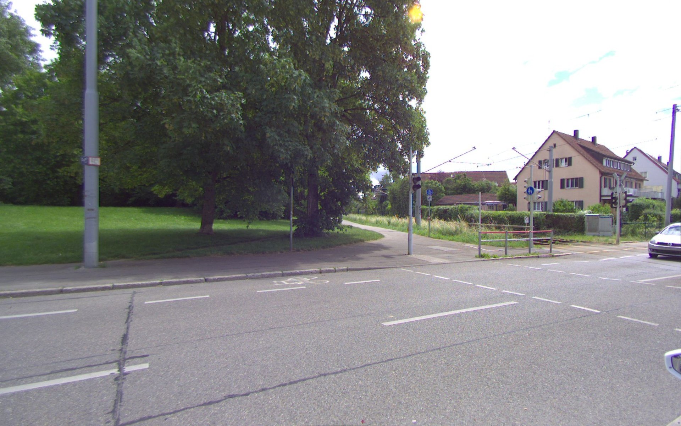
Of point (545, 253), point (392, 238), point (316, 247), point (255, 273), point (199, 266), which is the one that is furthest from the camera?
point (392, 238)

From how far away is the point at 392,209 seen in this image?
249 feet

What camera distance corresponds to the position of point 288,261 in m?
10.4

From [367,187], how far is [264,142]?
8003 millimetres

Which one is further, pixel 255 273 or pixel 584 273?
pixel 584 273

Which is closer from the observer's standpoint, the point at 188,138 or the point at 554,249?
the point at 188,138

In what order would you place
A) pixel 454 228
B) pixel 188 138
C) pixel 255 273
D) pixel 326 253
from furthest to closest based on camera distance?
1. pixel 454 228
2. pixel 326 253
3. pixel 188 138
4. pixel 255 273

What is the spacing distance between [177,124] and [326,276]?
5316mm

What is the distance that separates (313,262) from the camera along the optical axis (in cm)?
1006

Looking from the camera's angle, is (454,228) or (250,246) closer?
(250,246)

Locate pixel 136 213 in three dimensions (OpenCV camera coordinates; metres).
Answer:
(-16.22, -0.14, 27.46)

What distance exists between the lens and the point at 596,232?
82.9 feet

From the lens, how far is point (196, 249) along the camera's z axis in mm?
11565

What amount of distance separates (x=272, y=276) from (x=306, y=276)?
0.84 meters

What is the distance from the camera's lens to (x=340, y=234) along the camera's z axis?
1757 centimetres

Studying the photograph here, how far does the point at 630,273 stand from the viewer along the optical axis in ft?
31.7

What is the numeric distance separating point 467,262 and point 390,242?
5.14 m

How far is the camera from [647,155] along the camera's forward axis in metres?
60.5

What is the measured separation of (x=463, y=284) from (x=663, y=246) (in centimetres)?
1233

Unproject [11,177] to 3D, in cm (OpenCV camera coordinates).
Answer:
(-2785, -308, 2930)

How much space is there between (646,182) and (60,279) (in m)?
68.1

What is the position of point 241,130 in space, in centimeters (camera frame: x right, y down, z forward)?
(-318, -256, 1092)

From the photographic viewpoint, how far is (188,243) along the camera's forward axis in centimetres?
1304
